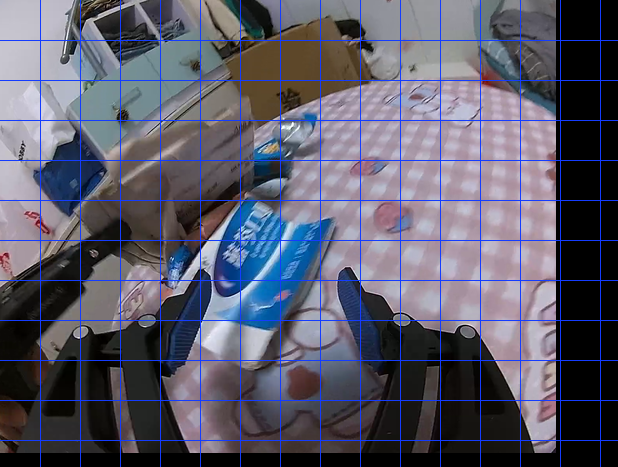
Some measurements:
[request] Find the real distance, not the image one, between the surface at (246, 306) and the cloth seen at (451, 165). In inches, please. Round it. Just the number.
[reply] 7
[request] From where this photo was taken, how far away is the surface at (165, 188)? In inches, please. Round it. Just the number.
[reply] 6
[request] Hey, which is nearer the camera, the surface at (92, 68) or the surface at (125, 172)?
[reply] surface at (125, 172)
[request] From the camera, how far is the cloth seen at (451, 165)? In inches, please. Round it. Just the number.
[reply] 6
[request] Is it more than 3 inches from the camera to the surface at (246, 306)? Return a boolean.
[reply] True
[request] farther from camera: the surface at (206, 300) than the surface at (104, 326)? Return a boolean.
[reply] False
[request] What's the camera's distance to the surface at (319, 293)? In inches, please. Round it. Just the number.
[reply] 6
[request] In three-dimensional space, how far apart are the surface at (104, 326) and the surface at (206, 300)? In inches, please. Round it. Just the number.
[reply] 30
